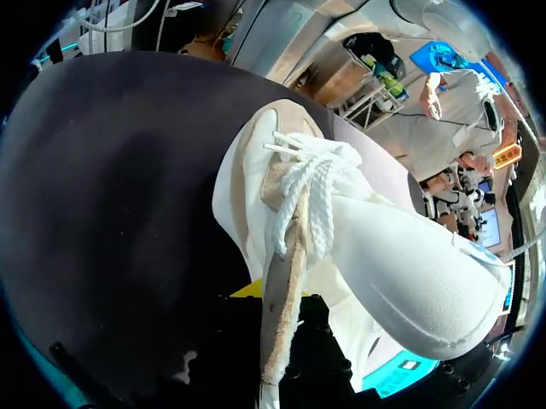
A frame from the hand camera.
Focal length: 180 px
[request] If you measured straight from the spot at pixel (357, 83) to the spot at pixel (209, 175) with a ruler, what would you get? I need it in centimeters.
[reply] About 201.5 centimeters.
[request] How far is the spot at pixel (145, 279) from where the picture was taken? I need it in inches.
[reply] Maybe 5.9 inches.
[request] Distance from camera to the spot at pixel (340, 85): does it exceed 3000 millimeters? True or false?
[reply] False.
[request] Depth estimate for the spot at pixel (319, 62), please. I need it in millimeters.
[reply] Depth: 1591 millimeters.
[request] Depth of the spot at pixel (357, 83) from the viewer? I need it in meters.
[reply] Depth: 1.414 meters.
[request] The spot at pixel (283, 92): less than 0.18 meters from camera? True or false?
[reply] False.
